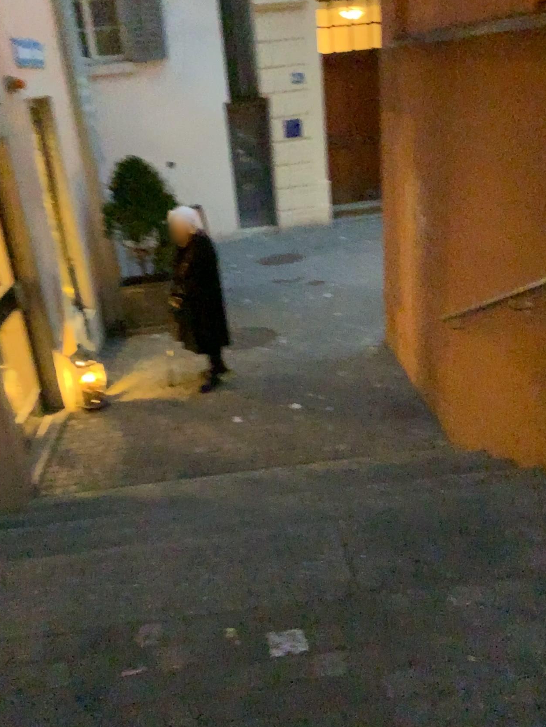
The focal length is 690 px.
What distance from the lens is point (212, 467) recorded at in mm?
4348

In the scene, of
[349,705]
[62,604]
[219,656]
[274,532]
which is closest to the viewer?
[349,705]

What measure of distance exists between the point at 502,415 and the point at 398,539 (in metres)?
1.48

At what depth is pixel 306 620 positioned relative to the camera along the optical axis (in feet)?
6.39

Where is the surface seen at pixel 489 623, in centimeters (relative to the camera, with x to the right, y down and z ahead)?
(58, 70, 188)

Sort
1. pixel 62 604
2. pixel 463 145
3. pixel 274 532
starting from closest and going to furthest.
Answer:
pixel 62 604 → pixel 274 532 → pixel 463 145

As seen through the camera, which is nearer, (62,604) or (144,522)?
(62,604)

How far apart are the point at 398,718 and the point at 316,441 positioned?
3107 millimetres

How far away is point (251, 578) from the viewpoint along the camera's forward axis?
2.15 meters

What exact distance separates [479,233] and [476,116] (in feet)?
1.90

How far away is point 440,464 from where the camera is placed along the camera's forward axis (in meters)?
3.60

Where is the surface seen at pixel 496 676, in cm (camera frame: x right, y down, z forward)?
(54, 76, 172)

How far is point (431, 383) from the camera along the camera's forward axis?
4765 millimetres

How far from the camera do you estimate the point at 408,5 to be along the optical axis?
471cm

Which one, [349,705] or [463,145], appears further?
[463,145]

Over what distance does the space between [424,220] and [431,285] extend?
17.0 inches

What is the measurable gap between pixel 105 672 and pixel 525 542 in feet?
4.32

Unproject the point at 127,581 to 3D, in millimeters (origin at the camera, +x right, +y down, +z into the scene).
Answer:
(-457, 688, 2178)

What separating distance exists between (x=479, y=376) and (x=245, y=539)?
1.93 m

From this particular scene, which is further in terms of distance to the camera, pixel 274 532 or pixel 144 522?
pixel 144 522

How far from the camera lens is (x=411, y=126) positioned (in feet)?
15.3

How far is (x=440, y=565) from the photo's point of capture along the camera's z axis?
2131 mm

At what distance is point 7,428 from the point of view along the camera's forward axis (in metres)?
3.95
